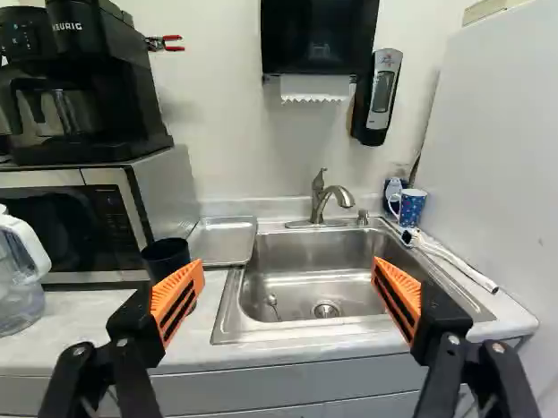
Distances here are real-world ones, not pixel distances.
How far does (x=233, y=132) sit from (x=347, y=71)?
1.467 feet

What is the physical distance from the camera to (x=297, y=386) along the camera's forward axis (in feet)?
1.478

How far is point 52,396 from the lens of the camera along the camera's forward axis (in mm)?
80

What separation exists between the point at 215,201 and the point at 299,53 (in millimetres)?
605

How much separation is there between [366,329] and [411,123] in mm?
797

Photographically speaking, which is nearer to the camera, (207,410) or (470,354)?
(470,354)

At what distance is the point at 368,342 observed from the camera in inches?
16.39

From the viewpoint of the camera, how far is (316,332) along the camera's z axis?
1.435 feet

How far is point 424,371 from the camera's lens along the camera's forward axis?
461 millimetres

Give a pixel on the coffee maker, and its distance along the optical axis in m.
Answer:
(100, 37), 0.424 m

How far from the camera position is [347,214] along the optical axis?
954mm

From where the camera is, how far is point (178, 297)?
0.141 metres

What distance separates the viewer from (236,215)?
0.930 metres

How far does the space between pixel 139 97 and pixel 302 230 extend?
25.51 inches

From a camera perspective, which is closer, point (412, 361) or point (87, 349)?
point (87, 349)

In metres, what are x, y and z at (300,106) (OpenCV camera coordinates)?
(0.081, -0.382, 0.809)

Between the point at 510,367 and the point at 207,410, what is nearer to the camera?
the point at 510,367

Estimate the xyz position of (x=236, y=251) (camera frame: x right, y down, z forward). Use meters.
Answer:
(-0.140, 0.141, 0.711)
